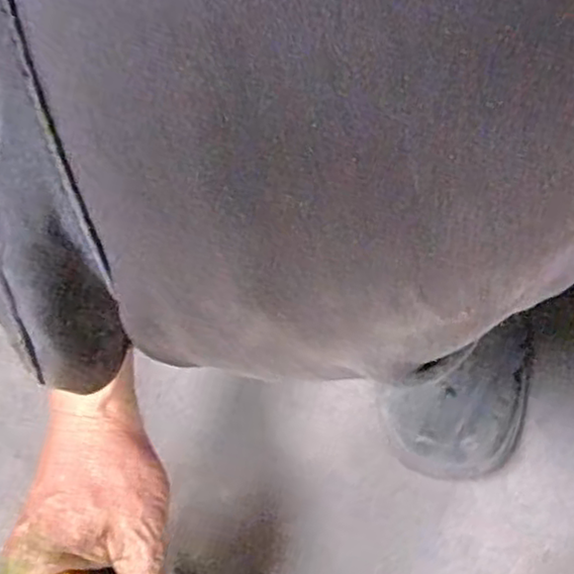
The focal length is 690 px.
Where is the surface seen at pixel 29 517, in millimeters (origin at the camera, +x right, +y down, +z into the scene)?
(-122, 112, 344)

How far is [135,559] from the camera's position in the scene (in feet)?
1.129

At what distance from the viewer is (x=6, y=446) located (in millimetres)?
505

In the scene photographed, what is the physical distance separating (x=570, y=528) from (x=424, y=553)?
0.318 ft

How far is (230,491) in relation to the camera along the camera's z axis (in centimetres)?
46.8

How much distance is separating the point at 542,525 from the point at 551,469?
0.122 feet

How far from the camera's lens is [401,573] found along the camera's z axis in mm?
431

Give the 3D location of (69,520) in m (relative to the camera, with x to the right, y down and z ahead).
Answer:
(-0.102, 0.113, 0.339)

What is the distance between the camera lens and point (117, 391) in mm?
370

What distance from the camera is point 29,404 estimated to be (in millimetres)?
515

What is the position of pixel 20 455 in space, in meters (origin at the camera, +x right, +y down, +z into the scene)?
(-0.182, 0.119, 0.501)

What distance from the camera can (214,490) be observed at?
1.535 feet

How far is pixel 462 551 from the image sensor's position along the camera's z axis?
17.06 inches

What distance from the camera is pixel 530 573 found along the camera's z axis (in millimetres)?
419
